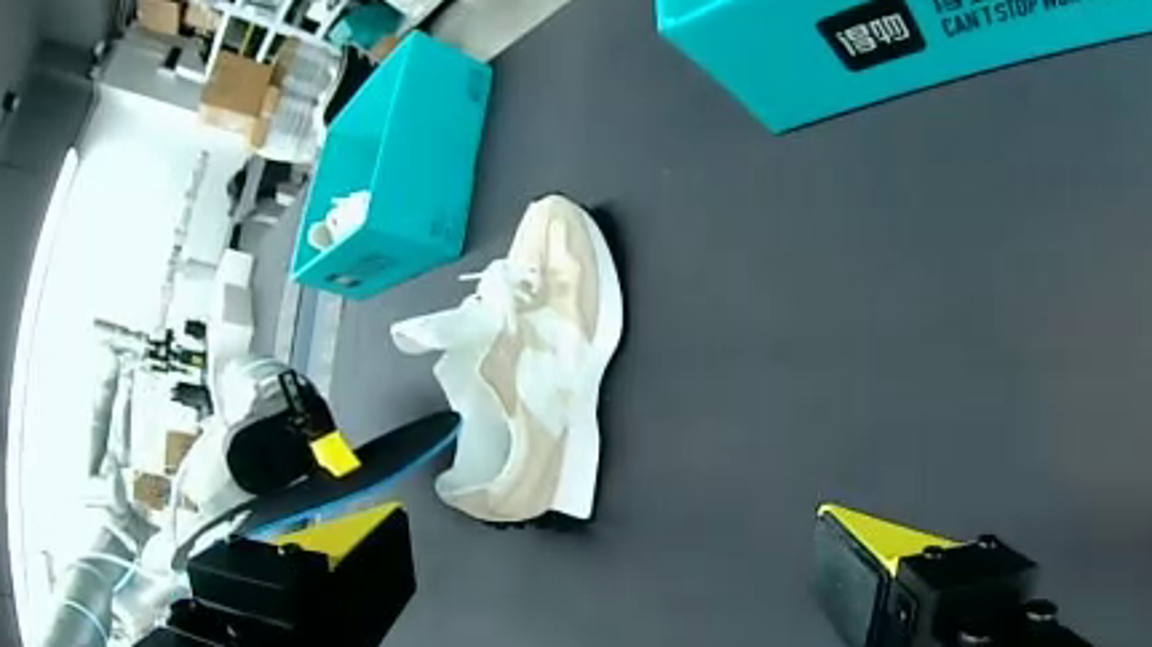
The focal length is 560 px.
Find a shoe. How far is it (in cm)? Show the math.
Pixel: (527, 346)
Edge pixels: (492, 263), (565, 514)
Span in pixels = √((565 - 492)² + (514 - 263)²) = 261 px
True span ≈ 21.3 cm
Distance = focal length · true span / span in pixels = 560 · 21.3 / 261 = 45.7 cm
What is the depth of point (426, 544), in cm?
62.6
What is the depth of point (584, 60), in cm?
60.1
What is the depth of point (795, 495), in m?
0.33
